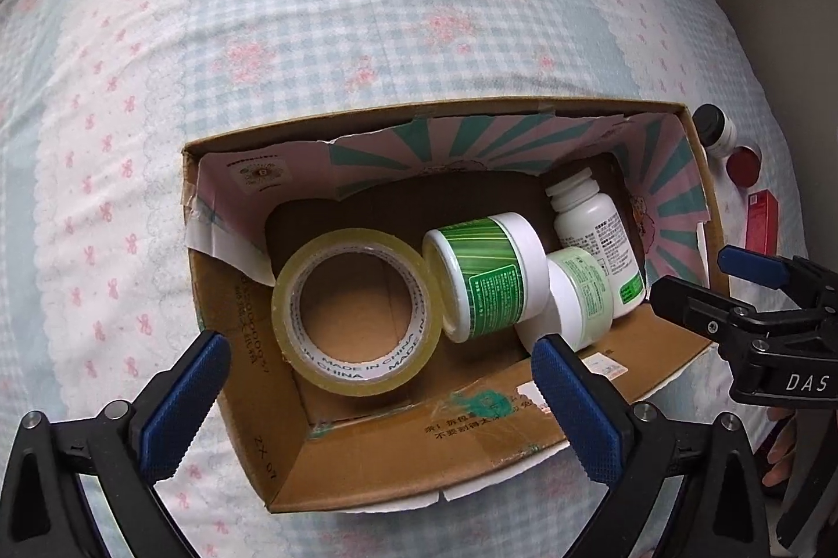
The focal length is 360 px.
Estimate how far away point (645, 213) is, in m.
0.23
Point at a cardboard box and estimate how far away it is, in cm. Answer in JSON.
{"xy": [310, 447], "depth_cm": 17.6}
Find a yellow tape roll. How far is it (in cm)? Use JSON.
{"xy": [374, 377], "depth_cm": 18.6}
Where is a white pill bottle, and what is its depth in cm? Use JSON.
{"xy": [587, 222], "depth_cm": 20.9}
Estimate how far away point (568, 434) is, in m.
0.08
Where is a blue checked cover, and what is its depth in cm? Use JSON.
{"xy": [242, 2], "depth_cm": 24.9}
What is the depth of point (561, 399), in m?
0.09
